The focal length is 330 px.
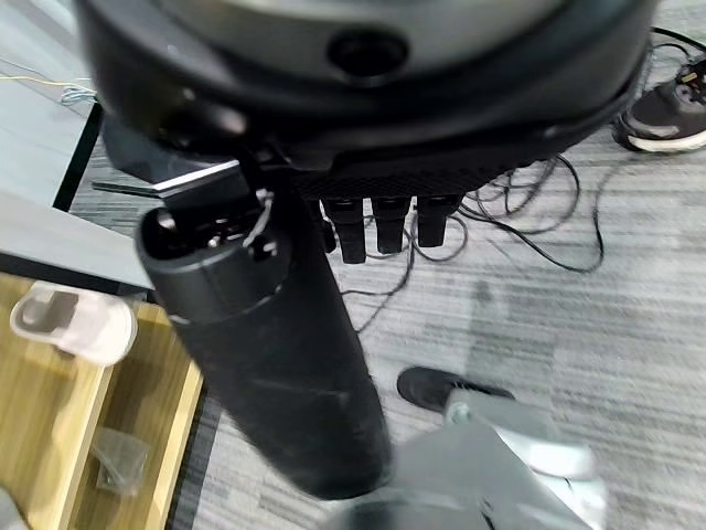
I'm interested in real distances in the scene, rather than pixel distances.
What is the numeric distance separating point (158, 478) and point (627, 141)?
39.12 inches

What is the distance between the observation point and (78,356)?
503 millimetres

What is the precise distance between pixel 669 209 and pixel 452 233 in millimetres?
315

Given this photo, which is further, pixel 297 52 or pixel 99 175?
pixel 99 175

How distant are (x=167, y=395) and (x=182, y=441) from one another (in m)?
0.091

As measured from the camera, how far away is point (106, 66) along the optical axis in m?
0.045

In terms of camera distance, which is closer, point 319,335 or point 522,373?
point 319,335

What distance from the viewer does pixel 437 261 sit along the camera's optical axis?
0.615 metres

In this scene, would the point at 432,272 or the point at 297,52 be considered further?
the point at 432,272

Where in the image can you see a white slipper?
(73, 321)

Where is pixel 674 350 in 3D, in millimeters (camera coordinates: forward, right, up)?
(466, 455, -107)

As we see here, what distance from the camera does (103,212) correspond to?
3.558ft

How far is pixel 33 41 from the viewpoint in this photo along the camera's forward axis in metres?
0.976

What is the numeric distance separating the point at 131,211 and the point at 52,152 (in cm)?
32.4

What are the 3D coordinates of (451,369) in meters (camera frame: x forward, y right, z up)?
(0.560, 0.169, -0.158)

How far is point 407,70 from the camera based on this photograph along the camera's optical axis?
4.2 centimetres

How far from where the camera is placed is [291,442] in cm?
8.1

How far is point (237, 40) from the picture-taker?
4.0cm
